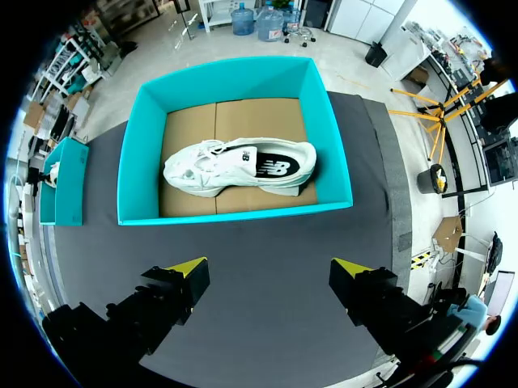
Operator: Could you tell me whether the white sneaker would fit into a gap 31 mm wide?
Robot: no
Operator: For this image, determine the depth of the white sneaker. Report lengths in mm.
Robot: 304
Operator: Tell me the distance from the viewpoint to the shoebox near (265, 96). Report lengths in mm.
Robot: 367
